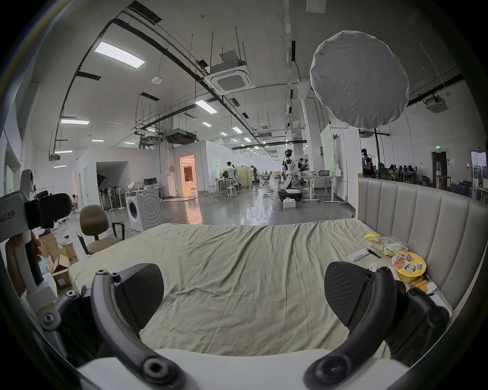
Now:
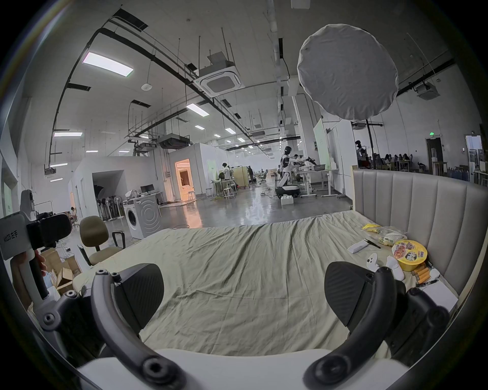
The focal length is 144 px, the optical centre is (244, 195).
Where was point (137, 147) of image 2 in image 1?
[143, 139]
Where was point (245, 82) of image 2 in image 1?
[256, 82]
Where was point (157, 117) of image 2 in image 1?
[165, 111]
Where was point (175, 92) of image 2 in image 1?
[185, 87]
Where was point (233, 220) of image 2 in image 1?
[234, 219]
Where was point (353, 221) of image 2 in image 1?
[354, 229]
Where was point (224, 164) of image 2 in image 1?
[229, 163]
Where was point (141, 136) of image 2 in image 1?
[148, 129]
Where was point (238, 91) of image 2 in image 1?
[247, 91]
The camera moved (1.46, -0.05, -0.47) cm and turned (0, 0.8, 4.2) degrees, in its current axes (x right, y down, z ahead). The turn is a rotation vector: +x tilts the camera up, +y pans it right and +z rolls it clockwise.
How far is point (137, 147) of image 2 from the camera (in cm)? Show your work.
Match in image 1: (143, 139)
Lens distortion: too large to triangulate
Depth: about 596.3 cm
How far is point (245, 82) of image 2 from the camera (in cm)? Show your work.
Match in image 1: (256, 82)
Lens distortion: too large to triangulate
Depth: about 521.4 cm
